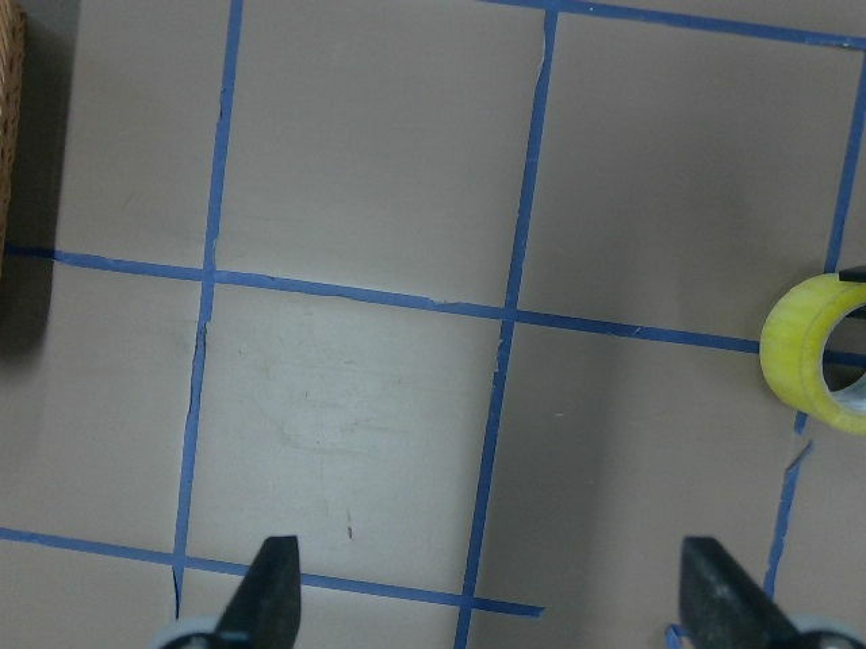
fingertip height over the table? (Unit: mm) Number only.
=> 336
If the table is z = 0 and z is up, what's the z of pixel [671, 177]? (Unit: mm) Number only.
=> 0
